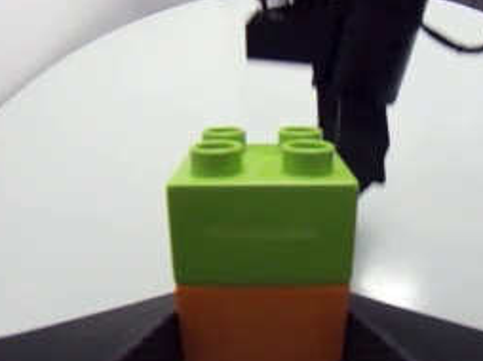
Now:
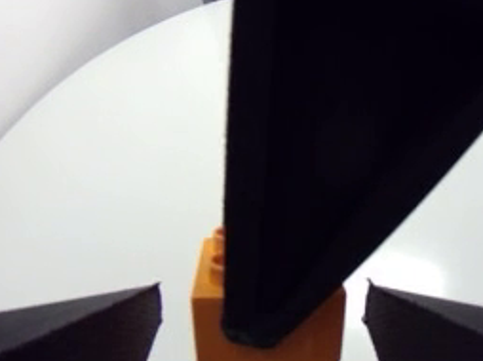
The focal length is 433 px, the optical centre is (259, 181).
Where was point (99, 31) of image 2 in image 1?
[111, 11]
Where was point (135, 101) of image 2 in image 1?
[145, 79]
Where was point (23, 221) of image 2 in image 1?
[25, 182]
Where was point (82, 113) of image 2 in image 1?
[90, 85]
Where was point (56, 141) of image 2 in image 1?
[62, 110]
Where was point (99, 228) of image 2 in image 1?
[103, 193]
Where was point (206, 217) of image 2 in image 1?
hidden
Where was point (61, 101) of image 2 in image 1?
[69, 73]
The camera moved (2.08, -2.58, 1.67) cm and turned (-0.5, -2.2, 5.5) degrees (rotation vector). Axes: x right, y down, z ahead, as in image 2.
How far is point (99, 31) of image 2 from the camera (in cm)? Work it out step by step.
Match in image 1: (111, 11)
Lens distortion: too large to triangulate
Depth ≈ 89.1 cm
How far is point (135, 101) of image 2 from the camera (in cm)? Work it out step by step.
Match in image 1: (145, 79)
Lens distortion: too large to triangulate
Depth ≈ 62.1 cm
